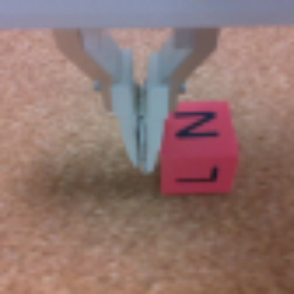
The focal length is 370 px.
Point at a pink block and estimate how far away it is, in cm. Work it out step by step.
Position in the image: (201, 152)
Edges: (162, 148), (236, 148)
Size in the image = 236 − 162 = 74 px
Real size ≈ 3.3 cm
Distance = focal length × real size / size in the image = 370 × 3.3 / 74 = 16.5 cm
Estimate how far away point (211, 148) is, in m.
0.164
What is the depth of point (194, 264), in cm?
17.0
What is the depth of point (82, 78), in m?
0.251
